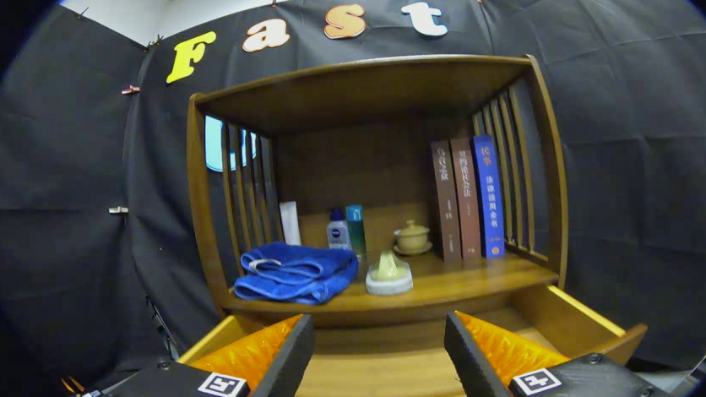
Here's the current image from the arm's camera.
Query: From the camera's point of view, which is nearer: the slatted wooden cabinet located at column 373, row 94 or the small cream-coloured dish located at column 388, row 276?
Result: small cream-coloured dish
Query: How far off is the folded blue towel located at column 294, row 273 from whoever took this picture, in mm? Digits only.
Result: 419
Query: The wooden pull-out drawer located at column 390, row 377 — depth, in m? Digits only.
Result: 0.310
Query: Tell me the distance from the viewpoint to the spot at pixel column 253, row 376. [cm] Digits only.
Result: 7.7
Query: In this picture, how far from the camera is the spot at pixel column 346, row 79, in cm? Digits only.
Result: 39.1
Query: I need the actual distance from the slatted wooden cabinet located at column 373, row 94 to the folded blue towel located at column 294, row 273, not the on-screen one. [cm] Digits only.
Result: 37.6
